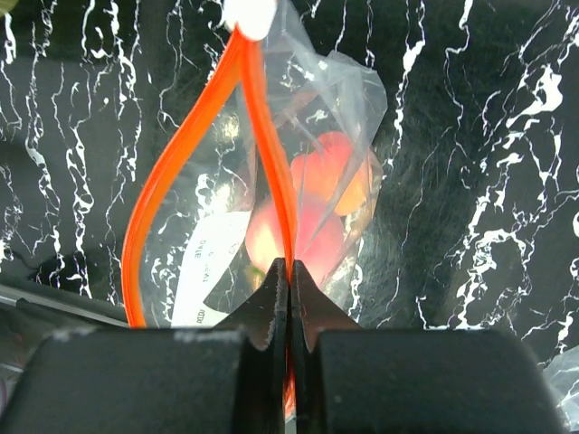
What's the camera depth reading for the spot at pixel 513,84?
The camera is 31.8cm from the spot at pixel 513,84.
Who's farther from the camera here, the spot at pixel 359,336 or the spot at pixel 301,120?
The spot at pixel 301,120 is the farther one.
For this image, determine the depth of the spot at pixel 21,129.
Looks like 41.5cm.
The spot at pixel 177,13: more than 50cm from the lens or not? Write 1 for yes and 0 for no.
0
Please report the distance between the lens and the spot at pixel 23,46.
The depth is 38.5cm.
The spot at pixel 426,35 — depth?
It's roughly 31.8cm from the lens.
